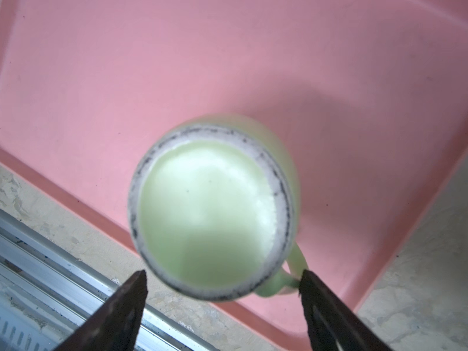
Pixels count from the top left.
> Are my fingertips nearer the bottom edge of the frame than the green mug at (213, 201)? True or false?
True.
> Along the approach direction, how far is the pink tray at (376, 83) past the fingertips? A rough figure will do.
Still 9 cm.
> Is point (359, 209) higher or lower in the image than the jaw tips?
In the image, point (359, 209) appears higher than the jaw tips.
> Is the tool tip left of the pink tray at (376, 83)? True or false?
true
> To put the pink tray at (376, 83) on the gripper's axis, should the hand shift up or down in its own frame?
Go up.
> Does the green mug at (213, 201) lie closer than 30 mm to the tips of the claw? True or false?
false
